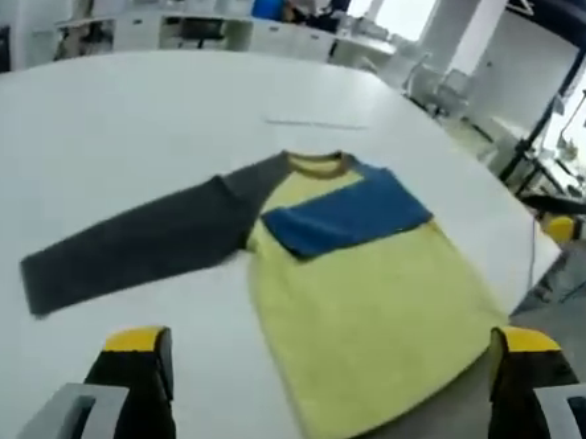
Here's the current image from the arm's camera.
the brown collar located at [318, 163] distance from the long-sleeved shirt located at [364, 306]: 28.7 cm
the faint thin strip located at [310, 120] distance from the surface at [308, 132]: 6.4 cm
the surface at [417, 213] distance from the blue sleeve located at [351, 213]: 13.8 cm
